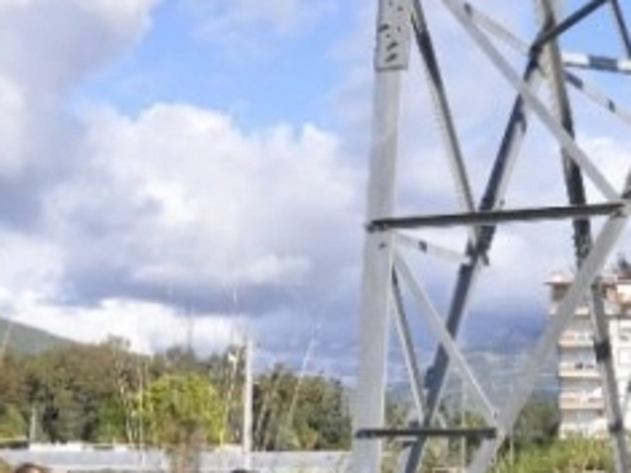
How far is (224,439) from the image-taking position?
13.3 m

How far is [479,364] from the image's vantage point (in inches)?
409

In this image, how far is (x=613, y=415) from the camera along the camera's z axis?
941cm

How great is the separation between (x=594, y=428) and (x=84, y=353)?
7.53 m

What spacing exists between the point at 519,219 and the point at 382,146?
2.87 feet

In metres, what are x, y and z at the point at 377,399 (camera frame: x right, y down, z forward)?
(0.34, 0.88, 8.12)

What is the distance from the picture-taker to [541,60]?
885cm

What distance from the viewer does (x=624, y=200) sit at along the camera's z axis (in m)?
7.52

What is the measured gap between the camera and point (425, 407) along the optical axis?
334 inches

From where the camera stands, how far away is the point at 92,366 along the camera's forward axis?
66.8 feet

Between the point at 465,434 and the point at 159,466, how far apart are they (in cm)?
552

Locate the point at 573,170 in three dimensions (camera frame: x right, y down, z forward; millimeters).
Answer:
(1626, -421, 9339)

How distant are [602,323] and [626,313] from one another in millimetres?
1908

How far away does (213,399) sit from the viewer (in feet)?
44.4

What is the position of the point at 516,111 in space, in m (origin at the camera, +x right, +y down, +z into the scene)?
(1.18, -0.74, 8.72)

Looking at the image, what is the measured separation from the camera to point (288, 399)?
13.5m
